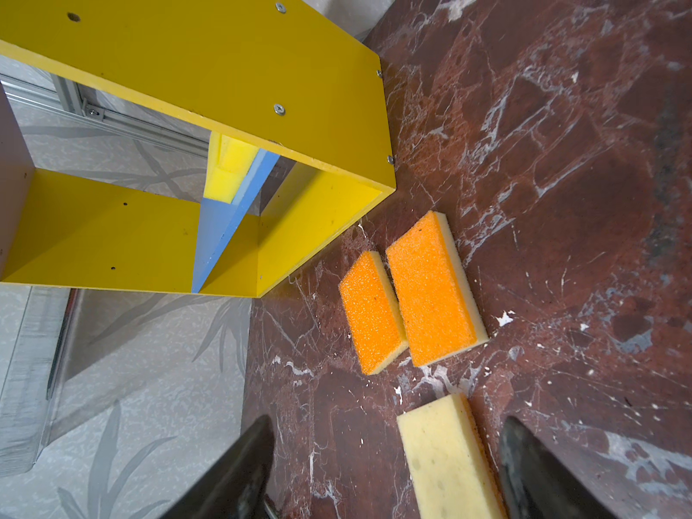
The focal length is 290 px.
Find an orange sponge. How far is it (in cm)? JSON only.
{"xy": [443, 323], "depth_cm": 24.0}
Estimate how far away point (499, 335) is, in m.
0.223
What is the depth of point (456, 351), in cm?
23.2
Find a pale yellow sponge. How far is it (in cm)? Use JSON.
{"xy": [455, 487], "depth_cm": 21.2}
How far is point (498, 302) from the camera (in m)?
0.226
